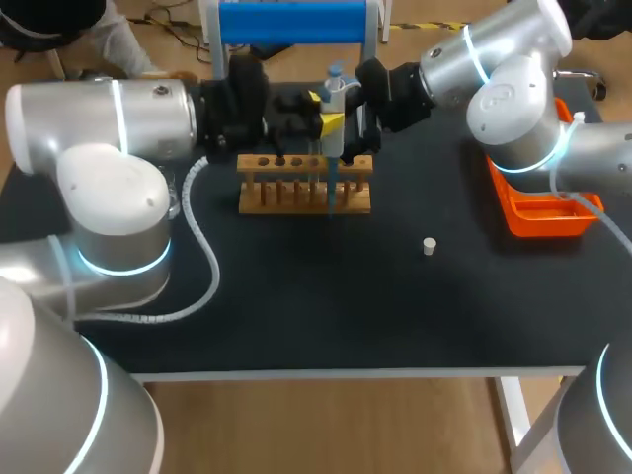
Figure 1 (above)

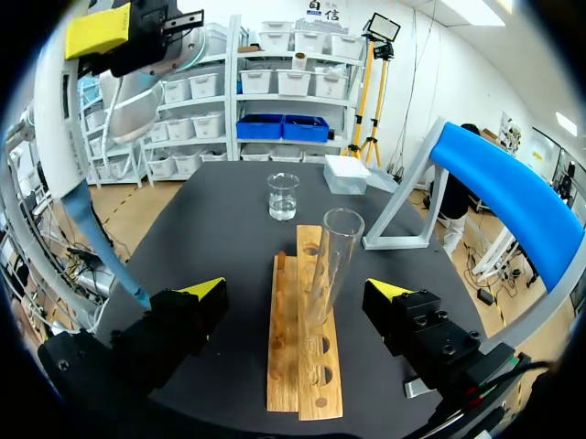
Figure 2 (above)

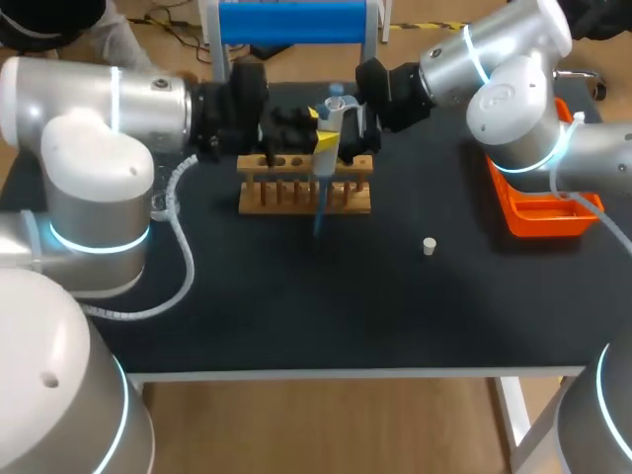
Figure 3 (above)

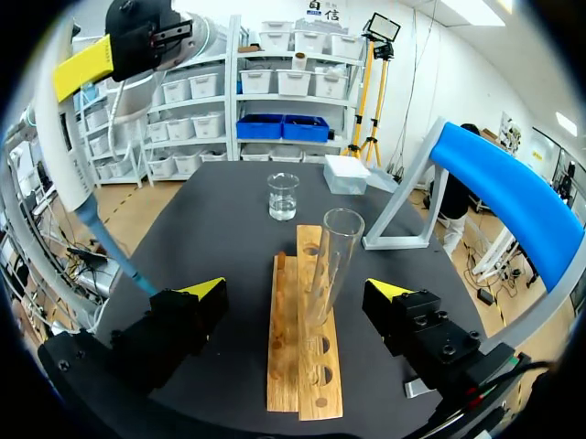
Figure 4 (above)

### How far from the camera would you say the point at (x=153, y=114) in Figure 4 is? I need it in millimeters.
About 1788 mm from the camera.

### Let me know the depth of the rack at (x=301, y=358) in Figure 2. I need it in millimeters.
I'd estimate 132 mm.

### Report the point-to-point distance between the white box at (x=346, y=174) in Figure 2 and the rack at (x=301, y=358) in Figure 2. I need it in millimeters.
Around 434 mm, point to point.

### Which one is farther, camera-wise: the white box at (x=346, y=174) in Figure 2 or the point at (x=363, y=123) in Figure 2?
The point at (x=363, y=123) in Figure 2 lies farther out.

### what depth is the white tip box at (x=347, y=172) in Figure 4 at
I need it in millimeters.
The camera is 486 mm from the white tip box at (x=347, y=172) in Figure 4.

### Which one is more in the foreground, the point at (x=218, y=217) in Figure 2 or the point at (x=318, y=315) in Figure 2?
Going with the point at (x=318, y=315) in Figure 2.

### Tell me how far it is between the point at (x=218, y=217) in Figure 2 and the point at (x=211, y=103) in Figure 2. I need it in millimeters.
Roughly 2085 mm in a straight line.

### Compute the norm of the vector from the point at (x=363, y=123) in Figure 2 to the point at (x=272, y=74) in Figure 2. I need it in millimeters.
Approximately 1202 mm.

